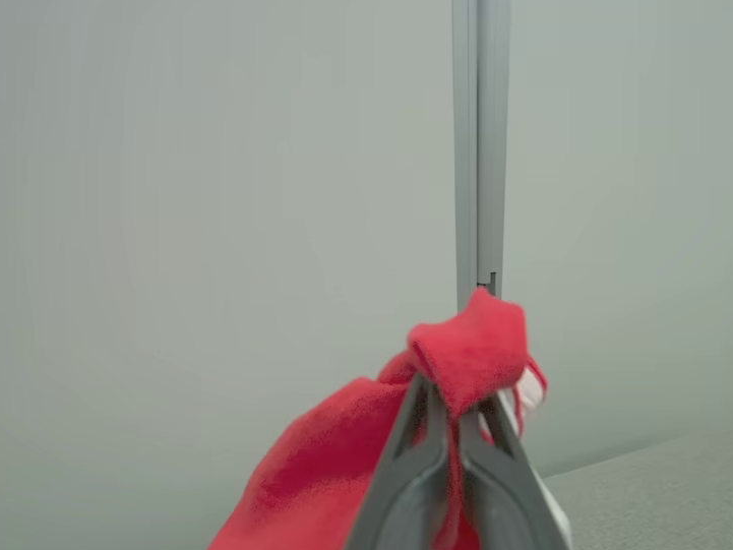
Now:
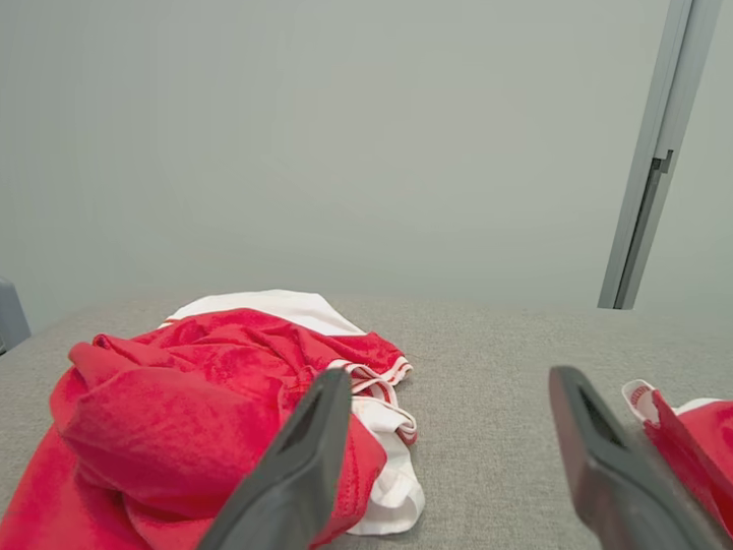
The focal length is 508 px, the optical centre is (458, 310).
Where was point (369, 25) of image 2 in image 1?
[86, 207]
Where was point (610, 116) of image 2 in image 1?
[429, 250]
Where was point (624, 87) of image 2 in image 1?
[438, 218]
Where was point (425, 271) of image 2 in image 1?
[247, 466]
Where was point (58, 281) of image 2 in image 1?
out of view
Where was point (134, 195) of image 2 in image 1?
out of view
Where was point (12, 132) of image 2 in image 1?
out of view
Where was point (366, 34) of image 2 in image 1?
[84, 218]
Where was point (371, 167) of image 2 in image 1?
[139, 371]
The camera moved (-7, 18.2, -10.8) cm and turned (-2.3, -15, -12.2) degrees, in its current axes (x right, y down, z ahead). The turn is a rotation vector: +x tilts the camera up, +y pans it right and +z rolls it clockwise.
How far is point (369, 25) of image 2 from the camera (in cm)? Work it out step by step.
Same point in image 1: (86, 207)
Lens distortion: too large to triangulate
Depth ≈ 61.0 cm
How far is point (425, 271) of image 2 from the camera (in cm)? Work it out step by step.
Same point in image 1: (247, 466)
Lens distortion: small
With the camera's turn undone = (247, 466) rotated by (2.3, 15, 12.2) degrees = (368, 403)
Disparity in y = 403 − 271 = 132 px
Pixels from centre = 403 − 310 = 93 px
Depth = (focal length × move down − pixels from centre × move ahead) ÷ disparity = (508 × 18.2 − 93 × (-10.8)) ÷ 132 = (9245.6 − (-1004.4)) ÷ 132 = 10250 ÷ 132 = 77.7 cm
